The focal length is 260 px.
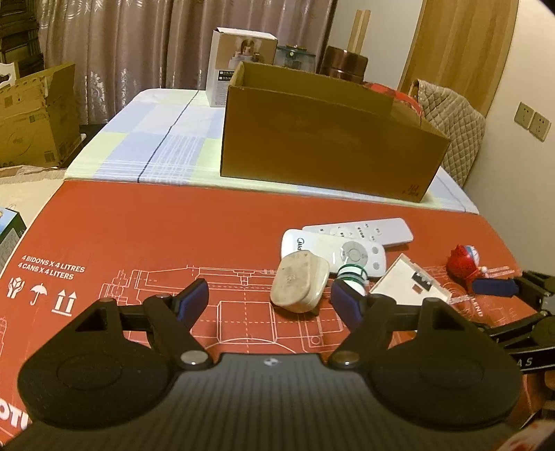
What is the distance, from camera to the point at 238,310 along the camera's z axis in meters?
0.21

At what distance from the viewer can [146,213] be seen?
10.86 inches

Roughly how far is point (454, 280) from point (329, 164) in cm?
24.0

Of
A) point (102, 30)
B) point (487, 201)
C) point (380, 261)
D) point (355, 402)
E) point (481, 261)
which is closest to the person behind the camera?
point (355, 402)

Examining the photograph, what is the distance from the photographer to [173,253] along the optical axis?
24.3 cm

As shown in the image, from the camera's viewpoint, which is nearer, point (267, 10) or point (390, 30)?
point (390, 30)

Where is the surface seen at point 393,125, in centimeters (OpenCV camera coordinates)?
(16.3, -12.6, 30.0)

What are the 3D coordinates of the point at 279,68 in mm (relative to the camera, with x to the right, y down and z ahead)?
(16, -288, 431)

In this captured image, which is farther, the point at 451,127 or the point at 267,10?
the point at 267,10

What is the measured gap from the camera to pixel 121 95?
1.28 meters

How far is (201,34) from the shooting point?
1.10 meters

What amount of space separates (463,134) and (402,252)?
2.566ft

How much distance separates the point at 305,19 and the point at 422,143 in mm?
1338

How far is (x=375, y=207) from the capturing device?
369 mm

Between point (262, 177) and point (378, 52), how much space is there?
0.82m

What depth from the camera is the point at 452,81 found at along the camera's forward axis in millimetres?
648

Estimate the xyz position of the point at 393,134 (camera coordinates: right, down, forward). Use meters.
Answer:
(0.167, -0.116, 0.310)

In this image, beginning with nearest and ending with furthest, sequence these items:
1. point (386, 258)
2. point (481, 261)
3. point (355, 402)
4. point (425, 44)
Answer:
point (355, 402) < point (386, 258) < point (481, 261) < point (425, 44)

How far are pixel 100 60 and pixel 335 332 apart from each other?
1739 millimetres

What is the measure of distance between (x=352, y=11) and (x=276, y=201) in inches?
46.15

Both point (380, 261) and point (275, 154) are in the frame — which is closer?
point (380, 261)

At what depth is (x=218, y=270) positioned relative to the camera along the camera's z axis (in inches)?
9.41

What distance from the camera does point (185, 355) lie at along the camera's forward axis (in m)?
0.06
